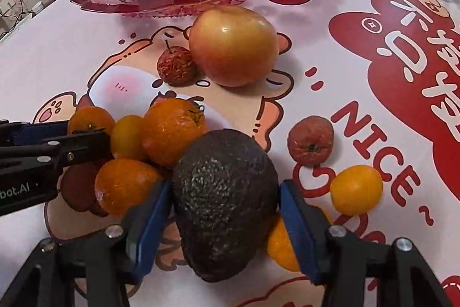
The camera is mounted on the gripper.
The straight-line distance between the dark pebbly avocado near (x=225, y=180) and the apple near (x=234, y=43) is 8.6 cm.
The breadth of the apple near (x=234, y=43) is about 6.3 cm.
